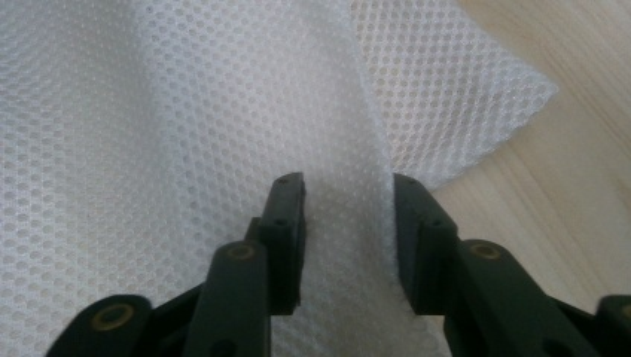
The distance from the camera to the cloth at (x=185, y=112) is 10.4 centimetres.
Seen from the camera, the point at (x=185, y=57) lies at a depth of 10.7 centimetres.
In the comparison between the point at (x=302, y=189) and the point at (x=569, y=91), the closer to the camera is the point at (x=302, y=189).
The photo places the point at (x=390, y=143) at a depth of 9.8 centimetres.
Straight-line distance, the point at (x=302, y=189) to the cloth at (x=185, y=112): 4.7 centimetres.
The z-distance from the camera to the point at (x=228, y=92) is 10.6 centimetres.
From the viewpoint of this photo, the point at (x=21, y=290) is 9.5 centimetres away.
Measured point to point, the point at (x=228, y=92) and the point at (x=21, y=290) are 8.5 centimetres apart.
